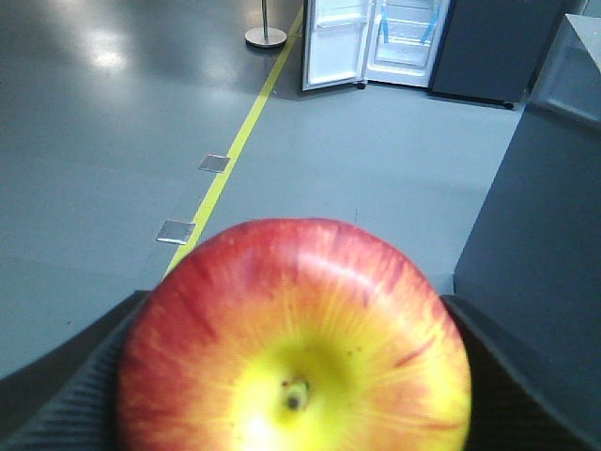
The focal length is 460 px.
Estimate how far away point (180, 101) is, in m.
2.46
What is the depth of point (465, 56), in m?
2.41
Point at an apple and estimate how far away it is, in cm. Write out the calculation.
Pixel: (292, 348)
Endpoints: (128, 334), (459, 334)
Size in pixels = 459 - 128 = 331 px
Real size ≈ 6.7 cm
Distance from the camera = focal length × real size / size in pixels = 460 × 6.7 / 331 = 9.3 cm
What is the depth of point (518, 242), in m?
1.09
